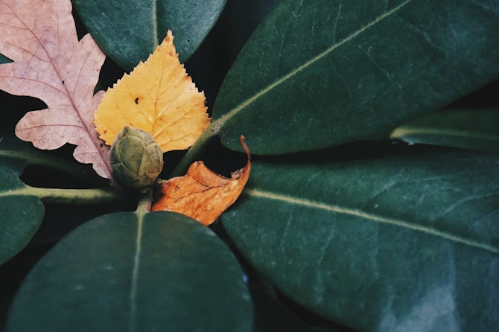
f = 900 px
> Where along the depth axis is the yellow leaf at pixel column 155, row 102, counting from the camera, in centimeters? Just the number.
31.4
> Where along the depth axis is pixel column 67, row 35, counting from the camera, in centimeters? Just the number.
32.2
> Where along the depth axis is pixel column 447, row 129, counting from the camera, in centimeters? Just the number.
37.9
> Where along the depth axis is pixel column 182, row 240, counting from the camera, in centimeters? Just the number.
26.8
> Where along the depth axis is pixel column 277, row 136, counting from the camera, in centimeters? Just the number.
29.8
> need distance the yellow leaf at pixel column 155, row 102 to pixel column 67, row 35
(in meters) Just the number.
0.040
